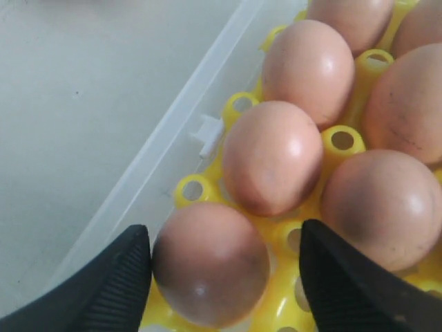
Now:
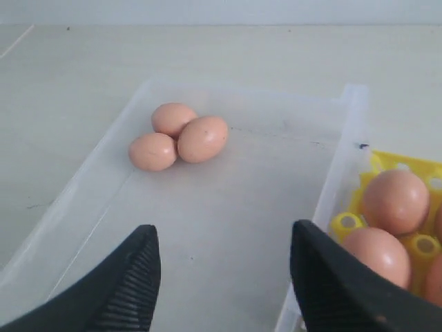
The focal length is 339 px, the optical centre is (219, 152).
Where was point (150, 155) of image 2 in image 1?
out of view
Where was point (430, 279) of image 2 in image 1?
[380, 89]
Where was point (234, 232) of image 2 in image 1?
[141, 68]
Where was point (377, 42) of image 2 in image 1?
out of view
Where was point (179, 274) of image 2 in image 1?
[60, 111]
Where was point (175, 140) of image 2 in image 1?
out of view
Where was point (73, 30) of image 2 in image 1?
out of view
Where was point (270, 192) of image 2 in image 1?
[195, 28]
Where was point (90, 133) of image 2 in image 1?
out of view
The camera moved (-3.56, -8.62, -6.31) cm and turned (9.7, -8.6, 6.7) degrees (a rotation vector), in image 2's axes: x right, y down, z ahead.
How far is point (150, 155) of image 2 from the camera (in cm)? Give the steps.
In image 1: out of view, so can't triangulate
Depth ≈ 35.1 cm
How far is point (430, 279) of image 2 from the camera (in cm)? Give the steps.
In image 1: (380, 89)
Lens distortion: small
With the camera's turn undone = (380, 89) rotated by (-9.7, 8.6, -6.7) degrees = (437, 122)
Disparity in y = 122 - 279 = -157 px
Pixels from centre = 122 - 152 = -30 px
Depth = (focal length · move down - pixels from centre · move ahead) / disparity = (339 · (-8.62) - (-30) · (-6.31)) / (-157) = (-2922.18 - 189.3) / (-157) = -3111.48 / (-157) = 19.8 cm
